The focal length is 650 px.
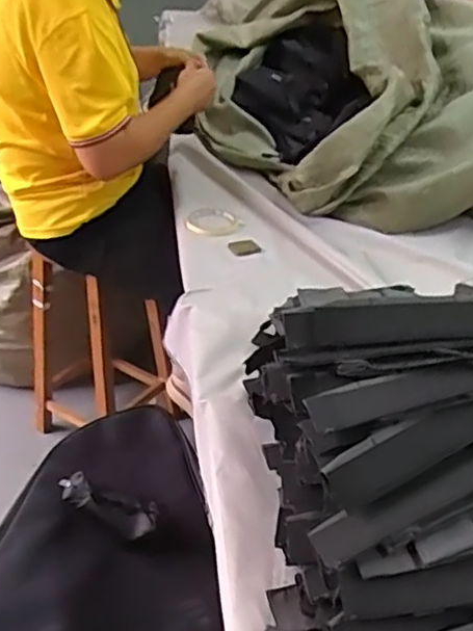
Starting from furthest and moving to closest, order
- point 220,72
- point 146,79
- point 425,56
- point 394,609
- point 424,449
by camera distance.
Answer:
1. point 220,72
2. point 146,79
3. point 425,56
4. point 424,449
5. point 394,609

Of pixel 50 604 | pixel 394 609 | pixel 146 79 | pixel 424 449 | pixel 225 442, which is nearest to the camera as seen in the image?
pixel 394 609

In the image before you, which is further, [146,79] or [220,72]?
[220,72]

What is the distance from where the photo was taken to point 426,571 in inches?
18.73

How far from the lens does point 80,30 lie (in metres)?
1.089

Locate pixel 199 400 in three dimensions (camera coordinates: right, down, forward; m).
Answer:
(-0.044, 0.105, 0.775)

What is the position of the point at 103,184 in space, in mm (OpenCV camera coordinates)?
(-244, -237, 1231)

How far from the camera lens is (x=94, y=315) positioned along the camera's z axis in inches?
56.73

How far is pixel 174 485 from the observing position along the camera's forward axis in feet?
3.244

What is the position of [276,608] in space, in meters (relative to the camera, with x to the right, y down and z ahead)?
(0.034, 0.247, 0.520)

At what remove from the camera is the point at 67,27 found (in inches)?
43.03

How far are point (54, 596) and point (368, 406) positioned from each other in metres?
0.587

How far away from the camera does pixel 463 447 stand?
0.524 m

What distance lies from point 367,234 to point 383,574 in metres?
0.756

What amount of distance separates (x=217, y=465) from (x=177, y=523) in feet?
1.069

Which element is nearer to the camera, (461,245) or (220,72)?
(461,245)

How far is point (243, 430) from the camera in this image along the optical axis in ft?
2.350

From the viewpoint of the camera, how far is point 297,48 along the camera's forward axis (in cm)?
152.1

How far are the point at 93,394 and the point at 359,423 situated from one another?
1443mm

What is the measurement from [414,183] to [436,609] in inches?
32.24

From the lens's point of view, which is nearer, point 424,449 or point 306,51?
point 424,449

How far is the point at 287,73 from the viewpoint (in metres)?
1.541

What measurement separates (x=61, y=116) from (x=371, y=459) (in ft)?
2.850
